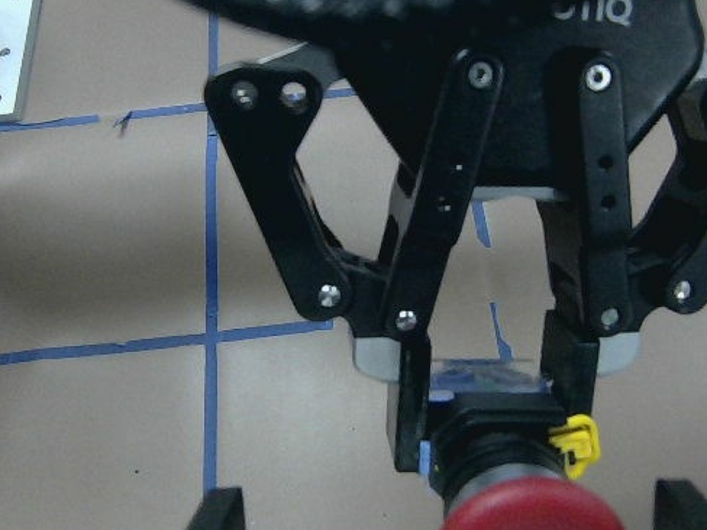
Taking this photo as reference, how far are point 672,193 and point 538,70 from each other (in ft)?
0.194

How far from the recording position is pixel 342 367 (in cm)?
54.5

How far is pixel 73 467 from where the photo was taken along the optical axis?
0.536 meters

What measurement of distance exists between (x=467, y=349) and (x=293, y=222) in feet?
1.351

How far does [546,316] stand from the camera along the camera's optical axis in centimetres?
18.4

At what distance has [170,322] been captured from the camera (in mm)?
578

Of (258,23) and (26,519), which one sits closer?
(258,23)

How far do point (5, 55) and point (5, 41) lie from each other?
0.018m

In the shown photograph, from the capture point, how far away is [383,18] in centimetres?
12.3

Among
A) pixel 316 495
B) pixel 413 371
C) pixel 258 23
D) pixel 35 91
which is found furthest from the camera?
pixel 35 91

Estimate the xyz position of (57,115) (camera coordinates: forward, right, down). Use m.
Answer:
(0.685, -0.294, -0.149)

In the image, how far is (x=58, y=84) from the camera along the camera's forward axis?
0.702 m

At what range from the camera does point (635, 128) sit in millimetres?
145

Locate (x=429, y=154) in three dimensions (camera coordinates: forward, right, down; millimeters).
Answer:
(140, 16, -23)

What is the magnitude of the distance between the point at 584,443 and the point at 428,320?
2.07 inches

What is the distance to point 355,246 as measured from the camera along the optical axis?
58.8cm

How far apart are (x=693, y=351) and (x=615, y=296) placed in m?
0.422

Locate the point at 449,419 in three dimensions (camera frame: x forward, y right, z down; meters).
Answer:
(0.168, 0.024, 0.039)

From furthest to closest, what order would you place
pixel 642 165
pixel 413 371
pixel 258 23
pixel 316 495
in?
pixel 642 165 > pixel 316 495 > pixel 413 371 > pixel 258 23

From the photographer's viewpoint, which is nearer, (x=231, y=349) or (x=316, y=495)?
(x=316, y=495)

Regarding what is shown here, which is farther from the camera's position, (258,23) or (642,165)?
(642,165)

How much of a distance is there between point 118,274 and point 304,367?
0.624ft

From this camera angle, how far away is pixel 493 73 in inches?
5.32
